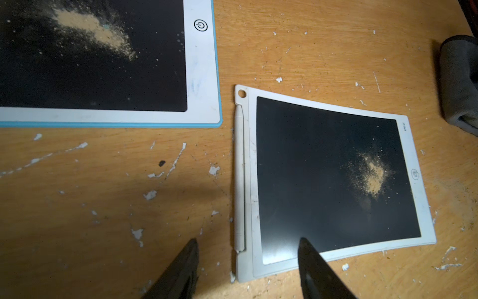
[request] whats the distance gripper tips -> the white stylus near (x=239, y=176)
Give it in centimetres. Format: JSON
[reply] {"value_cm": 5.9}
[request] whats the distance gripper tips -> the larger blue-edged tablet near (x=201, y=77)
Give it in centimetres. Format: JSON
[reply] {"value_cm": 13.1}
